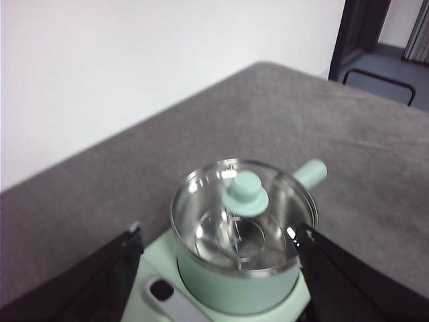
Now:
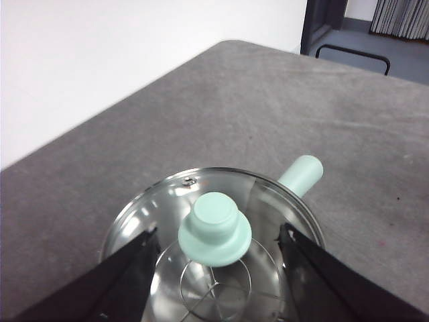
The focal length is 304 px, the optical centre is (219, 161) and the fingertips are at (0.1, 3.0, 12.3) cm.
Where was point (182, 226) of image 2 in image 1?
[225, 192]
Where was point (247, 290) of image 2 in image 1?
[259, 246]
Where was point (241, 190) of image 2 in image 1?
[264, 177]
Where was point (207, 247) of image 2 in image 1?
[239, 204]
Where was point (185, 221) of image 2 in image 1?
[226, 189]
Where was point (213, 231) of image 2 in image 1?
[245, 194]
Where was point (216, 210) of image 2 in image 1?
[248, 182]
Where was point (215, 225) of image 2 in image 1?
[247, 190]
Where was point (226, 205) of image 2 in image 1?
[254, 180]
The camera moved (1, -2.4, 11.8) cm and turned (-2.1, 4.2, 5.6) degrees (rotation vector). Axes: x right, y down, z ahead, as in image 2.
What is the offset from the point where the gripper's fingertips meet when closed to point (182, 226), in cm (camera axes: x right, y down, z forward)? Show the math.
Match in image 1: (225, 192)
Lens distortion: small
Without the rotation = (225, 192) rotated by (2.1, -4.2, -5.6) degrees = (205, 181)
Parallax in y = 181 - 226 = -45 px
Pixels from centre = 181 - 161 = 20 px
Depth = (focal length * move down - pixels from centre * move ahead) / parallax = (304 * (-2.4) - 20 * 11.8) / (-45) = (-729.6 - 236) / (-45) = -965.6 / (-45) = 21.5 cm
Right of the camera = (x - centre x) * depth / focal length = (182 - 219) * 21.5 / 304 = -2.6 cm
Down from the camera = (y - centre y) * depth / focal length = (226 - 161) * 21.5 / 304 = 4.6 cm
Offset = (right, down, depth) - fingertips = (-2.6, 4.6, 21.5) - (0.1, 3.0, 12.3) = (-2.7, 1.6, 9.2) cm
Would closing now pinch that exact spot? no
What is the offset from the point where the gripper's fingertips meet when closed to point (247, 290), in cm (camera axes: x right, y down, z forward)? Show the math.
Match in image 1: (259, 246)
Lens distortion: small
Without the rotation = (259, 246) rotated by (2.1, -4.2, -5.6) degrees = (244, 230)
Parallax in y = 230 - 290 = -60 px
Pixels from centre = 230 - 161 = 69 px
Depth = (focal length * move down - pixels from centre * move ahead) / parallax = (304 * (-2.4) - 69 * 11.8) / (-60) = (-729.6 - 814.2) / (-60) = -1543.8 / (-60) = 25.7 cm
Right of the camera = (x - centre x) * depth / focal length = (247 - 219) * 25.7 / 304 = 2.4 cm
Down from the camera = (y - centre y) * depth / focal length = (290 - 161) * 25.7 / 304 = 10.9 cm
Offset = (right, down, depth) - fingertips = (2.4, 10.9, 25.7) - (0.1, 3.0, 12.3) = (2.3, 7.9, 13.4) cm
Would closing now pinch that exact spot? no
